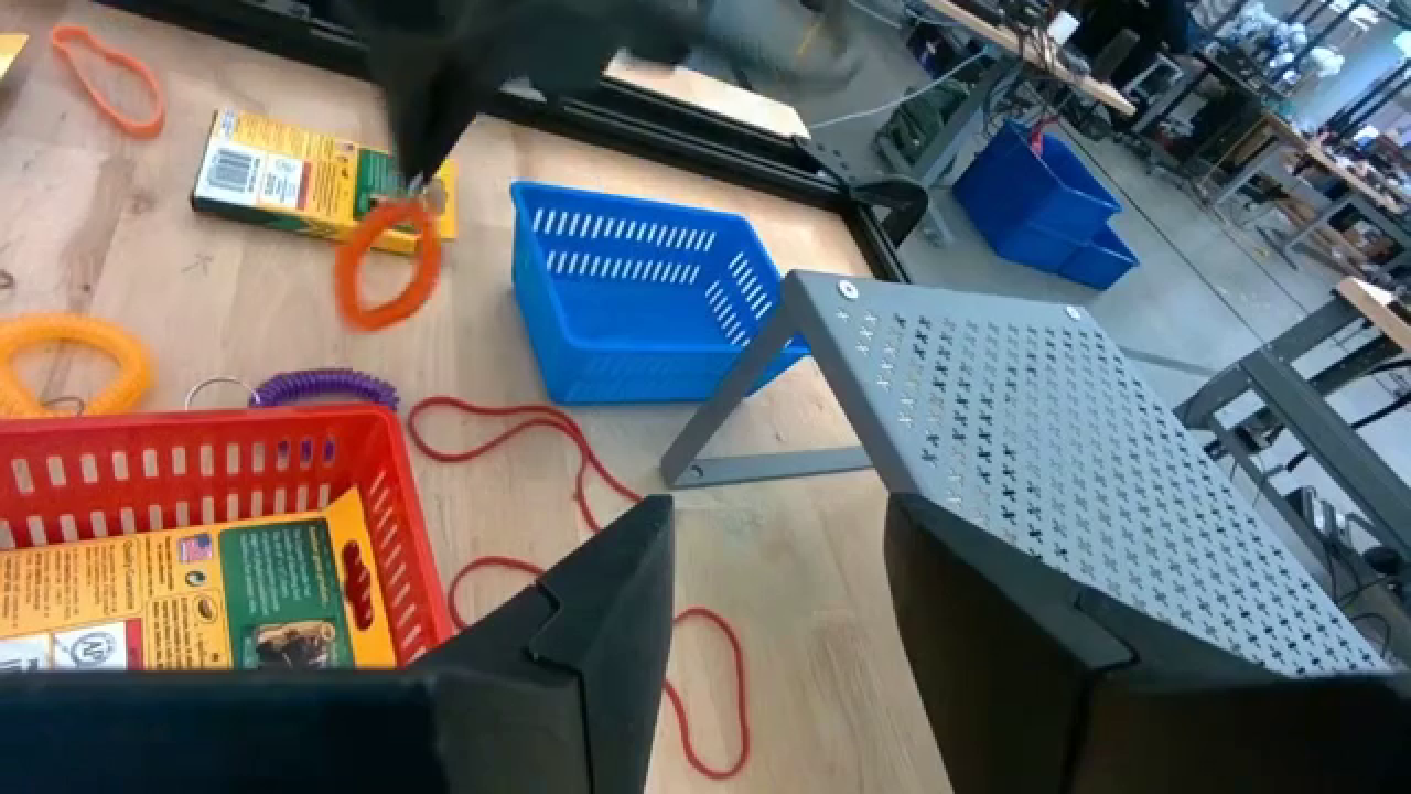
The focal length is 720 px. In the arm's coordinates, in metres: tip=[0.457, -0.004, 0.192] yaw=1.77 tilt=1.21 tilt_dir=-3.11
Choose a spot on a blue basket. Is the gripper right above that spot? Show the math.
Blue basket: pixel (644, 274)
Where the gripper would land: below the image
Offset right in the image: about 0.017 m
Offset up in the image: about 0.309 m
Image right, in the arm's axes = (cos(yaw), sin(yaw)) = (cos(1.77), sin(1.77)) = (-0.198, 0.980)
Image up, in the arm's axes = (-sin(yaw), cos(yaw)) = (-0.980, -0.198)
Move = offset right * image right + offset up * image up = 0.017 * (-0.198, 0.980) + 0.309 * (-0.980, -0.198) = (-0.306, -0.045) m
New position = tip + move = (0.457, -0.004) + (-0.306, -0.045) = (0.151, -0.049) m
Distance to move = sqrt((-0.306)^2 + (-0.045)^2) = 0.309 m
Lined up (within 0.02 m)? 0.309 >= 0.02, so no
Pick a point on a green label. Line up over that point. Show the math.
Green label: pixel (276, 554)
Where the gripper would land: below the image
Offset right in the image: about -0.098 m
Offset up in the image: about 0.072 m
Image right, in the arm's axes = (cos(yaw), sin(yaw)) = (cos(1.77), sin(1.77)) = (-0.198, 0.980)
Image up, in the arm's axes = (-sin(yaw), cos(yaw)) = (-0.980, -0.198)
Move = offset right * image right + offset up * image up = -0.098 * (-0.198, 0.980) + 0.072 * (-0.980, -0.198) = (-0.051, -0.110) m
New position = tip + move = (0.457, -0.004) + (-0.051, -0.110) = (0.406, -0.114) m
Distance to move = sqrt((-0.051)^2 + (-0.110)^2) = 0.121 m
Already lined up (within 0.02 m)? 0.121 >= 0.02, so no
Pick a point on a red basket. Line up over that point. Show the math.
Red basket: pixel (104, 475)
Where the gripper would land: below the image
Offset right in the image: about -0.146 m
Offset up in the image: about 0.071 m
Image right, in the arm's axes = (cos(yaw), sin(yaw)) = (cos(1.77), sin(1.77)) = (-0.198, 0.980)
Image up, in the arm's axes = (-sin(yaw), cos(yaw)) = (-0.980, -0.198)
Move = offset right * image right + offset up * image up = -0.146 * (-0.198, 0.980) + 0.071 * (-0.980, -0.198) = (-0.041, -0.157) m
New position = tip + move = (0.457, -0.004) + (-0.041, -0.157) = (0.416, -0.161) m
Distance to move = sqrt((-0.041)^2 + (-0.157)^2) = 0.162 m
Already lined up (within 0.02 m)? 0.162 >= 0.02, so no
